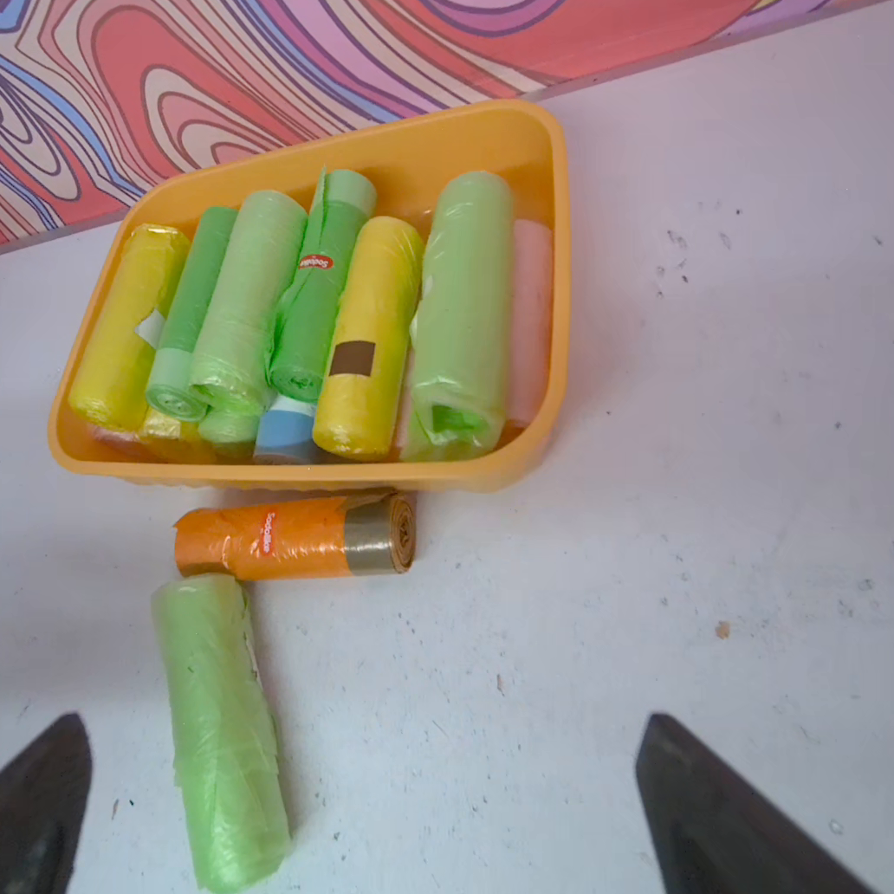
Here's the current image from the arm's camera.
hmm, the orange-yellow box seen at (502,137)... left of my hand or right?
Options: right | left
right
how far is the orange roll seen at (323,537) in front of gripper along the direction its pointing
Options: 0.55 m | 0.21 m | 0.90 m | 0.34 m
0.21 m
How far are you from the green roll seen at (202,617)? Measure from the fingertips.
Options: 0.26 m | 0.18 m
0.26 m
How far ahead, along the approach direction, is the orange-yellow box seen at (502,137) from the gripper fingers?
Options: 0.37 m | 0.21 m
0.37 m
Relative to the claw's center line in the wrist camera, how far up or down is the orange-yellow box seen at (502,137)?
Options: down by 0.07 m | up by 0.07 m
up by 0.07 m
From the wrist camera, does the orange roll seen at (323,537) show up left or right of the gripper?
Options: right | left
left
